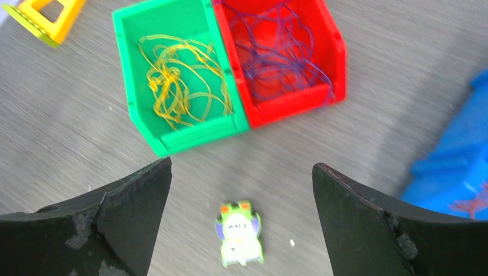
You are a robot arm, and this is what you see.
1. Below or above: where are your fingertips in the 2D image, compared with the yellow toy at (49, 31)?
Below.
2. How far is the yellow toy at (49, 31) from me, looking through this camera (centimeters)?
38.4 cm.
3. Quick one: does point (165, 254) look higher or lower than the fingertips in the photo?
Lower.
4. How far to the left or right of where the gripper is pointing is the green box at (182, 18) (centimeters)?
Left: 8.2 cm.
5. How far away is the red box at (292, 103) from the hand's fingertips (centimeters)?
16.4 cm.
